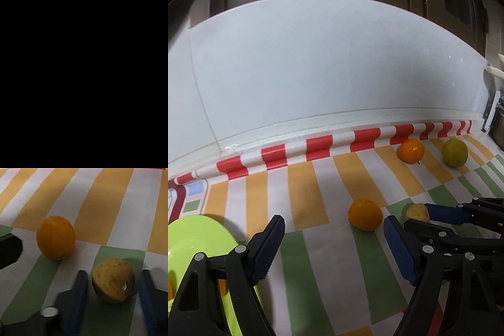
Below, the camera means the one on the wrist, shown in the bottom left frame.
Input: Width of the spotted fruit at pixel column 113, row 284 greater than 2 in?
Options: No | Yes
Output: No
